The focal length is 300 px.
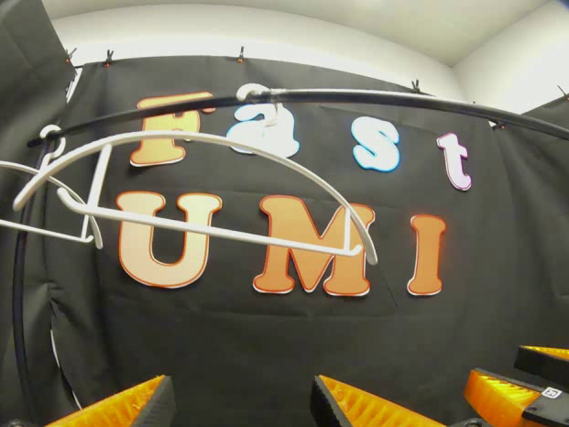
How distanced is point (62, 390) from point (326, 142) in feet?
4.118

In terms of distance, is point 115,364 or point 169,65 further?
point 169,65

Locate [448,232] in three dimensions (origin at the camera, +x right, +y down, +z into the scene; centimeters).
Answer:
(50.9, 5.0, 80.5)

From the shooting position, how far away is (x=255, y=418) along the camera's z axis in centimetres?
69.3

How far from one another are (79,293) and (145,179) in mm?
463

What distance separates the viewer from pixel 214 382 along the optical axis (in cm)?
71.7

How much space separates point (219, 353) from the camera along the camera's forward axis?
0.737 m

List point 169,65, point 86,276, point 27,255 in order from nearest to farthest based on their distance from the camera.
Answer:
point 27,255
point 86,276
point 169,65

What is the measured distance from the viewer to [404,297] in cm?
76.0

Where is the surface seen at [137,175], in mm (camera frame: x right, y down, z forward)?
(-446, -144, 818)

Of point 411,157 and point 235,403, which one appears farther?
point 411,157

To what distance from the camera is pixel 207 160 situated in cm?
84.8

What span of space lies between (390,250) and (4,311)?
1.108 m

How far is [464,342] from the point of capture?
0.715 metres

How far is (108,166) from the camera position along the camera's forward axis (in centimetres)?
81.6

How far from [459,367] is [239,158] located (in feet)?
3.385

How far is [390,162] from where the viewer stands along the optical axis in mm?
862

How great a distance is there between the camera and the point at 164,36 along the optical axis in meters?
1.066

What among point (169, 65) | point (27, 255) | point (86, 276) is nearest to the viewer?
point (27, 255)

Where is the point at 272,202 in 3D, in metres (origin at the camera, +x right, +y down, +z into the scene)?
(-0.033, -0.037, 0.822)

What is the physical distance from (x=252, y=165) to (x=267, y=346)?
23.47 inches

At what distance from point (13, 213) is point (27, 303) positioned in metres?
0.307
